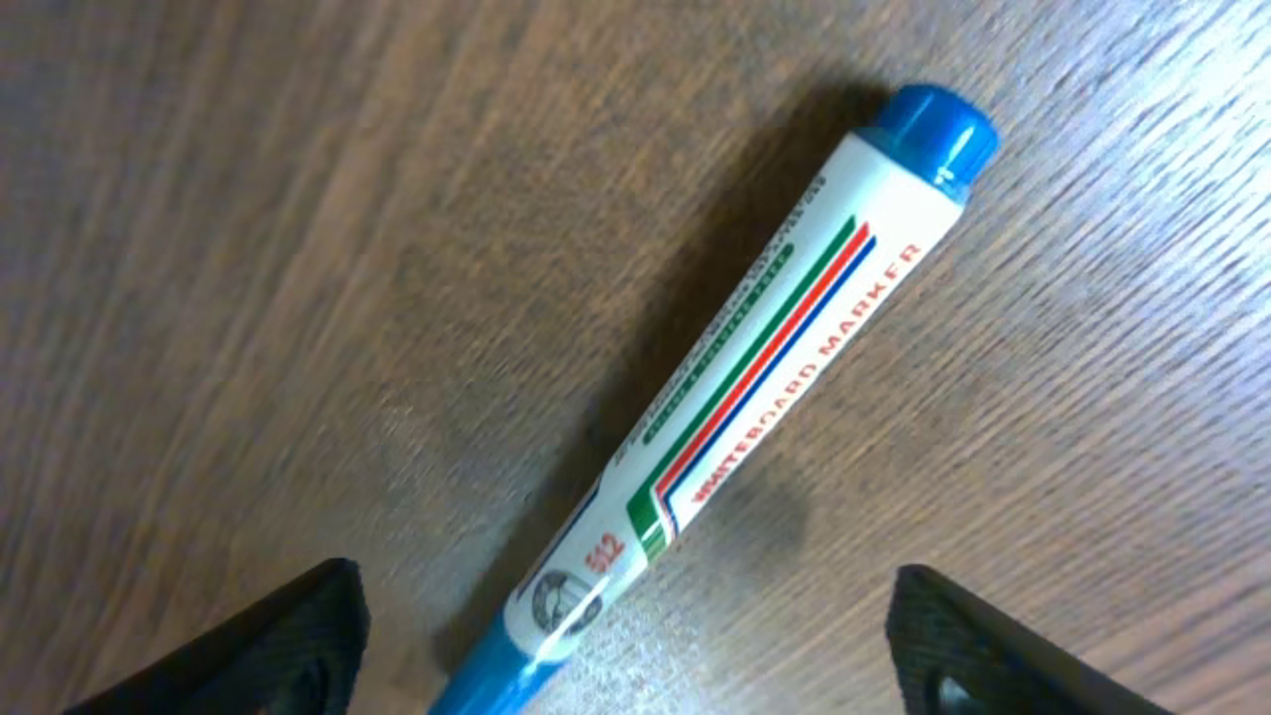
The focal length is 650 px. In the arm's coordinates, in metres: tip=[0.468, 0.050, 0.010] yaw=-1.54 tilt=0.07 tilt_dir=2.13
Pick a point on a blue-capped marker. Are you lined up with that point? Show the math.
Blue-capped marker: at (876, 211)
Spot straight below the gripper: (630, 574)
Error right in the image ≈ 0.027 m
Error up in the image ≈ 0.056 m
Image right, in the arm's axes = (cos(yaw), sin(yaw)) = (cos(-1.54), sin(-1.54)) = (0.031, -1.000)
Image up, in the arm's axes = (-sin(yaw), cos(yaw)) = (1.000, 0.031)
Move = error right * image right + error up * image up = 0.027 * (0.031, -1.000) + 0.056 * (1.000, 0.031) = (0.057, -0.025) m
New position = tip + move = (0.468, 0.050) + (0.057, -0.025) = (0.525, 0.025) m
Length of the move = sqrt(0.057^2 + (-0.025)^2) = 0.062 m
Lined up (within 0.02 m)? 0.062 >= 0.02, so no
